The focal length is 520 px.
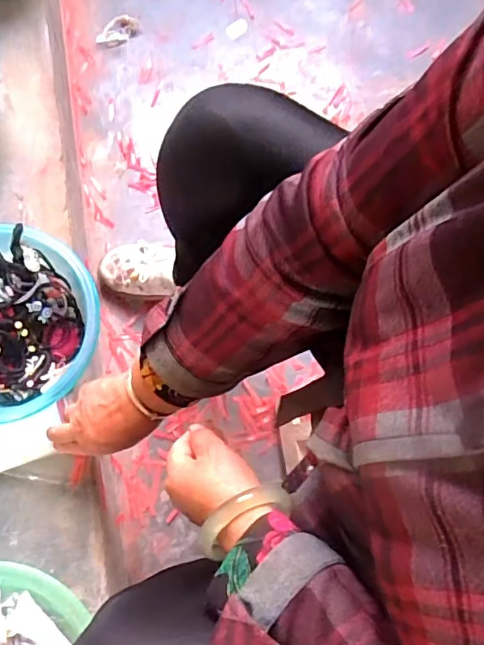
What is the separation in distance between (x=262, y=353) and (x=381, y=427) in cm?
18.0

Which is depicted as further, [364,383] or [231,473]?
[231,473]

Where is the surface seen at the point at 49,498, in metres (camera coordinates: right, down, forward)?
(-0.220, 0.202, 0.555)

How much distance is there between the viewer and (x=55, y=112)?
2.384ft

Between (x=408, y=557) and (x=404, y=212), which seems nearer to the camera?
(x=408, y=557)

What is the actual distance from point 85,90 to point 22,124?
304 mm

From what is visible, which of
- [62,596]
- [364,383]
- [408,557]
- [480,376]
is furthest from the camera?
[62,596]

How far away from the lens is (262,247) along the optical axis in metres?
0.361

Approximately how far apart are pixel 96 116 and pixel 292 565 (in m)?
0.877

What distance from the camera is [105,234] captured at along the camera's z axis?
2.836 ft

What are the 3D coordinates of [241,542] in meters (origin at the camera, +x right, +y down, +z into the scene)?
(-0.002, 0.151, 0.340)

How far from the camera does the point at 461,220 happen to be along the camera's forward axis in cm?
22.4

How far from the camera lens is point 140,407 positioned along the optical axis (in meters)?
0.496

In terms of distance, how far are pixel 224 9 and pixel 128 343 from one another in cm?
71.5

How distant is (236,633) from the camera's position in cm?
29.8

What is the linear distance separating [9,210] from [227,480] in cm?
49.9

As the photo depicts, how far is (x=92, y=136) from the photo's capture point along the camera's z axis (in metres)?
0.943

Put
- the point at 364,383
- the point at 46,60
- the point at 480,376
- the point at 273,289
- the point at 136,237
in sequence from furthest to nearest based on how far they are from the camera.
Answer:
the point at 136,237 → the point at 46,60 → the point at 273,289 → the point at 364,383 → the point at 480,376

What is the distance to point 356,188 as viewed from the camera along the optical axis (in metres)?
0.304

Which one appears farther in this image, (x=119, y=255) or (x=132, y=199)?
(x=132, y=199)

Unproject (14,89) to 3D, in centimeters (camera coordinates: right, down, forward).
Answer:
(-32.4, -32.5, 73.4)

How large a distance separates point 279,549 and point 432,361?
170 mm

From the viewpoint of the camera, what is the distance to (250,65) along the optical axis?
1.036 m
